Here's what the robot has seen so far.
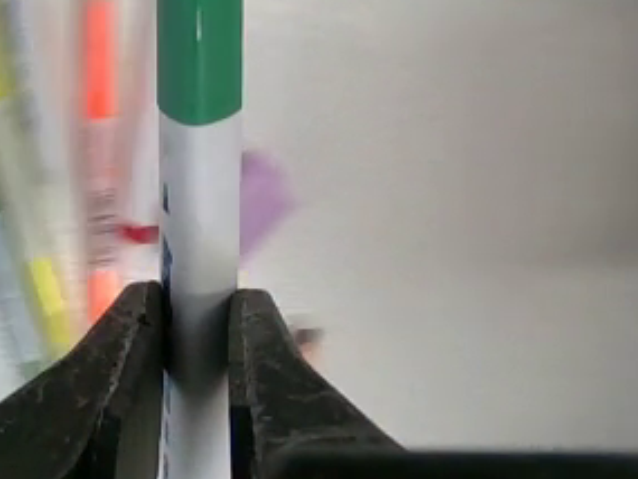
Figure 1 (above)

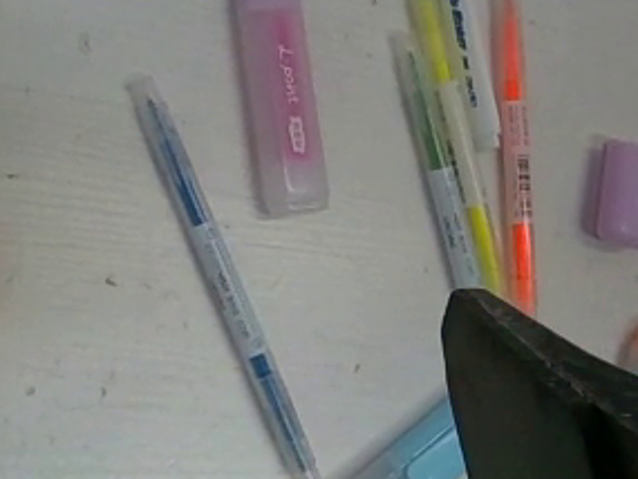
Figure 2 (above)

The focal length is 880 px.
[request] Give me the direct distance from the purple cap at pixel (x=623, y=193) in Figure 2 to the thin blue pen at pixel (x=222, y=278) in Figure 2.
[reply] 16.4cm
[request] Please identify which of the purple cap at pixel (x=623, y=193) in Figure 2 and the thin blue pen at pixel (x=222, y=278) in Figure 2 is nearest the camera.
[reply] The thin blue pen
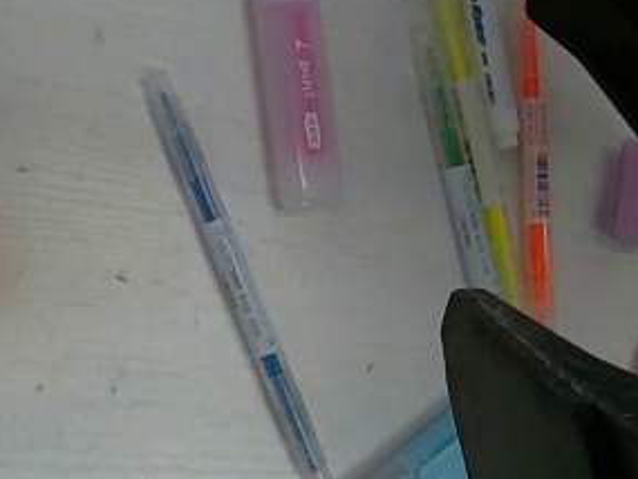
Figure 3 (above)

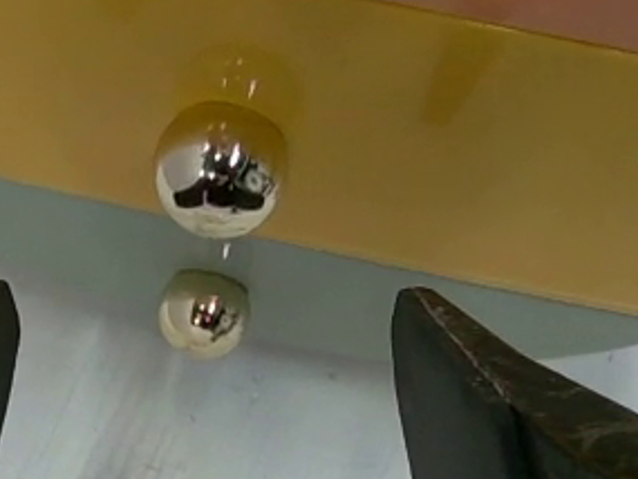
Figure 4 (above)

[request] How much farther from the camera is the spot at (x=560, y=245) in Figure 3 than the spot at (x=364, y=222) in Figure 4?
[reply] 18.1cm
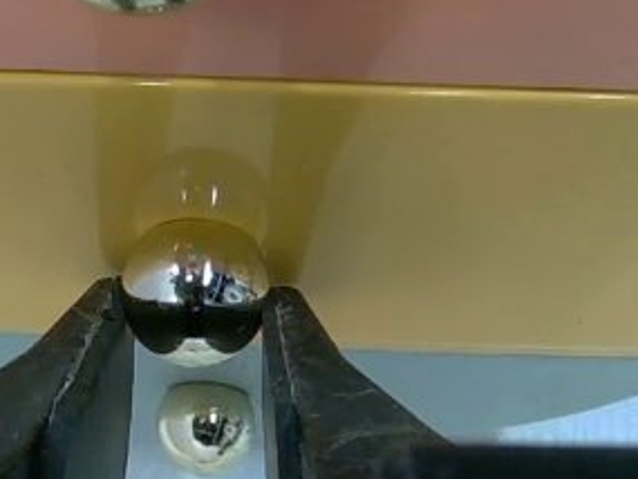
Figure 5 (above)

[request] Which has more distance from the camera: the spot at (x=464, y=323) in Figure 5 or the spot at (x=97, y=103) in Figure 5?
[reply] The spot at (x=464, y=323) in Figure 5
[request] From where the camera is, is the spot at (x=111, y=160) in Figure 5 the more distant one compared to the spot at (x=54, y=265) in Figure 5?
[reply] No
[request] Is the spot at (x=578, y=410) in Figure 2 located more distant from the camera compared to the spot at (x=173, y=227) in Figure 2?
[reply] No
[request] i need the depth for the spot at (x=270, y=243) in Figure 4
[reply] 19.0cm
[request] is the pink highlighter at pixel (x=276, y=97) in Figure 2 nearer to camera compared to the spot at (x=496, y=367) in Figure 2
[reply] No
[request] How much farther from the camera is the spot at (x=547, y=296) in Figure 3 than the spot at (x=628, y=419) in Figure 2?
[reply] 25.3cm
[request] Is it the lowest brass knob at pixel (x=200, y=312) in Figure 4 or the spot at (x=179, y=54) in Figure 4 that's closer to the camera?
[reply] The spot at (x=179, y=54) in Figure 4
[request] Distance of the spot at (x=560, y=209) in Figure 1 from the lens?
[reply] 34.4cm
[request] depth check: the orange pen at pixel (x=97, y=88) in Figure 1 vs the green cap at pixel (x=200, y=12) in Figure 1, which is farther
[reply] The orange pen
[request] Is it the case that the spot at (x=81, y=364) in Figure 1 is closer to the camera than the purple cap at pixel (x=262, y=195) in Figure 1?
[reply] Yes
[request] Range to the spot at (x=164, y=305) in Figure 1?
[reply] 13.6cm
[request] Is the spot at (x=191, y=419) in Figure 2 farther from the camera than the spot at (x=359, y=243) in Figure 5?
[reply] Yes
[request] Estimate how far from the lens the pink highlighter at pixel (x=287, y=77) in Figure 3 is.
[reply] 29.9cm
